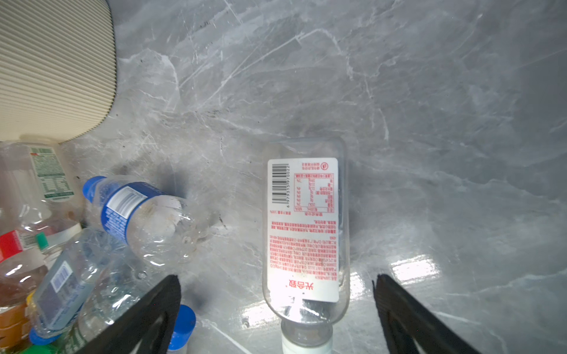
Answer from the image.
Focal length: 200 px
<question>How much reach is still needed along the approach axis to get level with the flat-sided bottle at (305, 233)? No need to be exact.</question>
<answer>0.05 m</answer>
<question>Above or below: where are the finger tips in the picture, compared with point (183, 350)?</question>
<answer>above</answer>
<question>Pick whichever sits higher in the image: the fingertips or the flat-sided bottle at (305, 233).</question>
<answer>the flat-sided bottle at (305, 233)</answer>
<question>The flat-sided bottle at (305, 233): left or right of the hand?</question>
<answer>right</answer>
